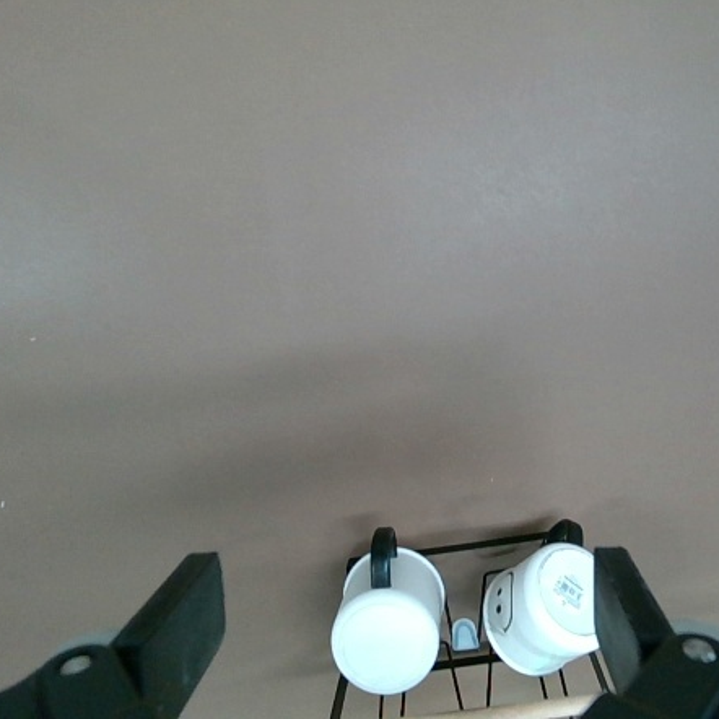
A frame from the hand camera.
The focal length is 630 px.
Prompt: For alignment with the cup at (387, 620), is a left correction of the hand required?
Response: yes

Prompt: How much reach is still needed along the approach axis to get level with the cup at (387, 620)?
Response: 30.8 cm

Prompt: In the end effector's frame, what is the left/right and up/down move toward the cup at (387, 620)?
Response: left: 3.6 cm / down: 20.5 cm

